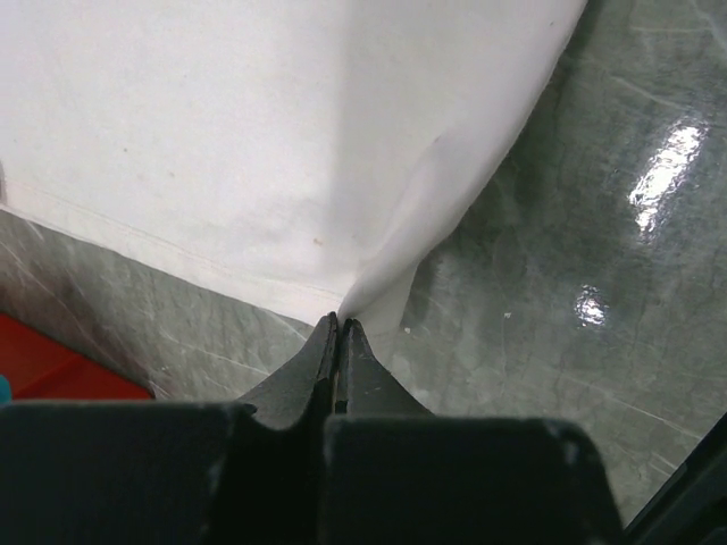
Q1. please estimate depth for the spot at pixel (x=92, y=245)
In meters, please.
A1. around 0.268m

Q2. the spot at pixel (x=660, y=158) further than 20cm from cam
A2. no

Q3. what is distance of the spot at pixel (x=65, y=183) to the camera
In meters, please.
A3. around 0.251m

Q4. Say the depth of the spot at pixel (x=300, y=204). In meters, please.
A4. around 0.190m

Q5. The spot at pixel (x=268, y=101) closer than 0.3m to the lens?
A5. yes

